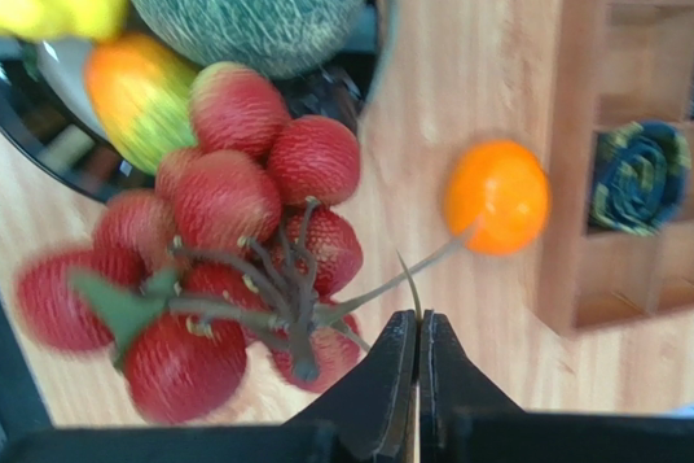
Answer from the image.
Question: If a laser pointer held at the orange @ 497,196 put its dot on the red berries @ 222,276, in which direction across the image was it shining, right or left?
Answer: left

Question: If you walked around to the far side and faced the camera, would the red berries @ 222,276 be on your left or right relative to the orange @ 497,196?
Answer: right

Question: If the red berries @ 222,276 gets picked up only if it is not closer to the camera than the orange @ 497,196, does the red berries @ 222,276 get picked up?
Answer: no

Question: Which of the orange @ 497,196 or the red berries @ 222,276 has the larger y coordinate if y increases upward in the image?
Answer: the orange

